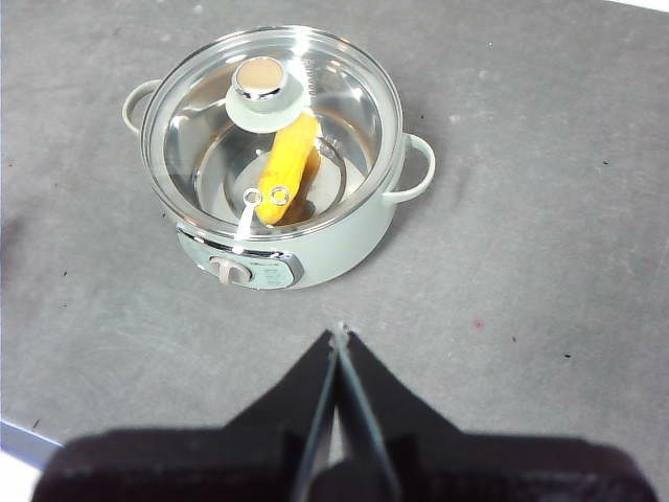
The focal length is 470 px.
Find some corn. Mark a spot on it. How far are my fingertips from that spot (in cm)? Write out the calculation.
Where the fingertips would meet: at (346, 362), depth ≈ 12.3 cm
Corn: at (287, 169), depth ≈ 47.0 cm
Ahead = object depth - fingertip depth = 47.0 - 12.3 = 34.7 cm
Right of the fingertips ≈ -5.6 cm
Down from the fingertips ≈ -10.9 cm
Distance = √(ahead² + right² + down²) = √(34.7² + (-5.6)² + (-10.9)²) = 36.8 cm
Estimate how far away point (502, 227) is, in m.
0.530
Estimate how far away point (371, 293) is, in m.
0.503
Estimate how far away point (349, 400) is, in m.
0.101
